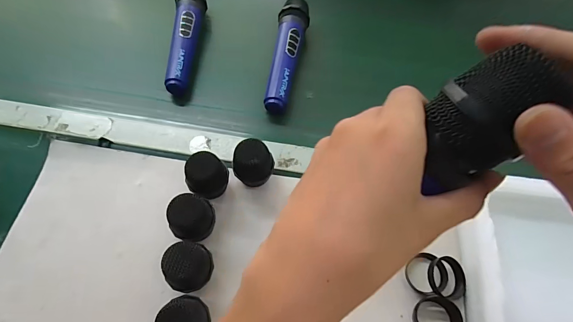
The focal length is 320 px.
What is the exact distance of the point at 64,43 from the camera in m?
0.929

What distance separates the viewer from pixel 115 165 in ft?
1.325

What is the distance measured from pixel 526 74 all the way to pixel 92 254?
405 millimetres

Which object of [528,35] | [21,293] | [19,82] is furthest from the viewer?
[19,82]

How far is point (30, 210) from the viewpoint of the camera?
1.243 ft

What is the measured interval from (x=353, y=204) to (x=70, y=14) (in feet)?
3.598

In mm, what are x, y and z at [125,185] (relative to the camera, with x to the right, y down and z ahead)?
(-197, 31, 393)

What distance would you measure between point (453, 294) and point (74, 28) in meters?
1.109

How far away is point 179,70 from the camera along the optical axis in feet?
1.511

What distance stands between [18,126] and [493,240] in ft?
1.966

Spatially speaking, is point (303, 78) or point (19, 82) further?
point (19, 82)

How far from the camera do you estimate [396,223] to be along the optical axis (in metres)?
0.142

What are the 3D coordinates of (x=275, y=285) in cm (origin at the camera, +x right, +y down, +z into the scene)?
(-0.5, 5.5, 14.1)

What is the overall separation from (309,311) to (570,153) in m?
0.121

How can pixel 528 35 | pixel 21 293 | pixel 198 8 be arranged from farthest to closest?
pixel 198 8 → pixel 21 293 → pixel 528 35

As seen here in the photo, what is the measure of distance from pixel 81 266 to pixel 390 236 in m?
0.350

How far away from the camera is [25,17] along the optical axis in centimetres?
85.8

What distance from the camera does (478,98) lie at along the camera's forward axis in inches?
5.63

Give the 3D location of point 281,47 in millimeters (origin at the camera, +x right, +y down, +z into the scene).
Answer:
(-7, -165, 481)

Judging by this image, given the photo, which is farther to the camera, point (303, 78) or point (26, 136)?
point (303, 78)

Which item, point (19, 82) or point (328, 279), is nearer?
point (328, 279)

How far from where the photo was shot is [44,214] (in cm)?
37.6

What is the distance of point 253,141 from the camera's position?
14.26 inches
